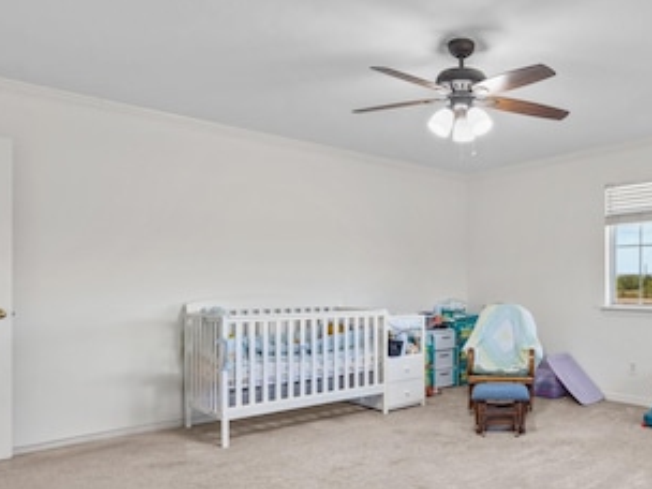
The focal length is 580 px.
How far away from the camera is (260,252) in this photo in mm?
5184

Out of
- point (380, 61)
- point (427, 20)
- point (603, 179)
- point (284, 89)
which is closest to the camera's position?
point (427, 20)

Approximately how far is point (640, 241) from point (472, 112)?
108 inches

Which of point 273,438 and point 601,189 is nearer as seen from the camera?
point 273,438

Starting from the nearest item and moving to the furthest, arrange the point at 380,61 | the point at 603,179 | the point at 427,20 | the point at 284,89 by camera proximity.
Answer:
1. the point at 427,20
2. the point at 380,61
3. the point at 284,89
4. the point at 603,179

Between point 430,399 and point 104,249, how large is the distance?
2.89m

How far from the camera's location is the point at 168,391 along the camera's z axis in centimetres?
468

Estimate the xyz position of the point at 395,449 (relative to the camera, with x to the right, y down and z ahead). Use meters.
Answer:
(0.47, 1.34, 3.69)

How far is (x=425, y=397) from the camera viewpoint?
5.21m

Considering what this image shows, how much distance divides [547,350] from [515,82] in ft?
11.6

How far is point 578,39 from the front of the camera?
284 cm

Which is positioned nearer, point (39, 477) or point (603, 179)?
point (39, 477)

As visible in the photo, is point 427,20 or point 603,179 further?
point 603,179

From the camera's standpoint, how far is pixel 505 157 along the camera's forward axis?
5526 mm

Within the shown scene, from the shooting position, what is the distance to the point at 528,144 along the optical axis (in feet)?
16.4

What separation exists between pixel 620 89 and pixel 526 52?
911 mm

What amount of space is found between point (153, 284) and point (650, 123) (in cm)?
399

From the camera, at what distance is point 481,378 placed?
14.1 ft

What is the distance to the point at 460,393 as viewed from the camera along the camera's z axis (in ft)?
17.8

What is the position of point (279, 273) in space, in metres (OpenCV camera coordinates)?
(-0.34, 0.26, 5.27)

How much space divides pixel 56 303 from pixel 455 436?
112 inches

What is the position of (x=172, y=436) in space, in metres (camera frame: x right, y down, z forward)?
(-1.02, 1.37, 4.36)

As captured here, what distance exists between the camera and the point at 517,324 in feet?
14.7
